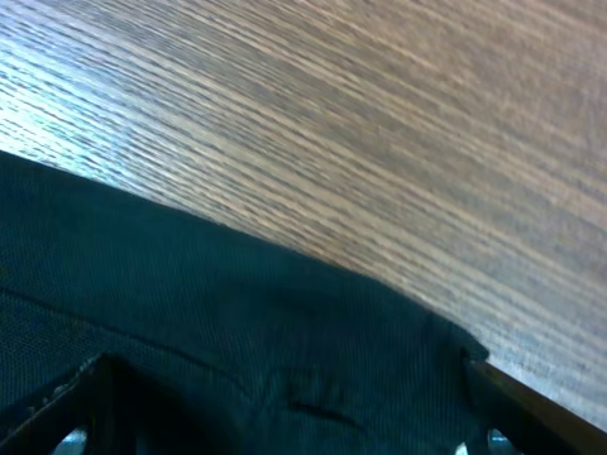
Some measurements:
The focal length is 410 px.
**Between point [423, 130] and the black fabric at [148, 291], what's the distance?
1) 8.3cm
2) 14.3cm**
1

**The black fabric at [148, 291] is less than 23cm from camera, true?
1) Yes
2) No**
1

**What distance is point [515, 172] from the camera at?
1) 11.3cm
2) 20.2cm**
1

**Distance, point [43, 138] to point [412, 411]?
1) 11.7cm
2) 20.7cm**
1

**Along the viewing direction, how far away is point [412, 411]?
1) 6.2cm
2) 10.1cm
3) 3.9cm**
2

